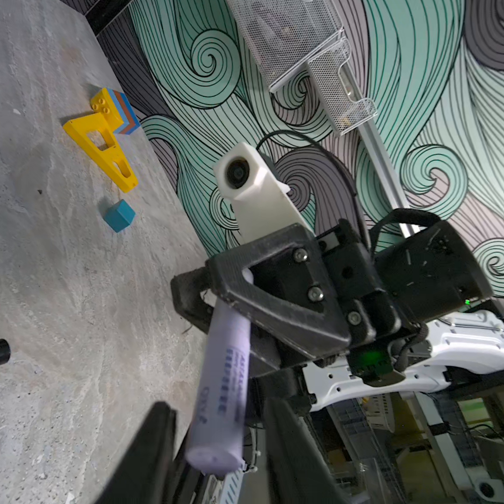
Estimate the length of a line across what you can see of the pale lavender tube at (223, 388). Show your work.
True size ≈ 1.6 cm
Edge pixels: (198, 387), (247, 389)
Size in the image = √((247 - 198)² + (389 - 387)²) = 49 px
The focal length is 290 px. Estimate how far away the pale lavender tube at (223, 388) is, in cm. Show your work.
Depth = focal length × true size / size in the image = 290 × 1.6 / 49 = 9.5 cm
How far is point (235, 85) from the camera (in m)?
0.650
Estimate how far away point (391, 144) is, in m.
0.588
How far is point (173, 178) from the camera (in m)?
0.744
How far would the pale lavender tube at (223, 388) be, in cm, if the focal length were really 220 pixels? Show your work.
Depth = focal length × true size / size in the image = 220 × 1.6 / 49 = 7.2 cm
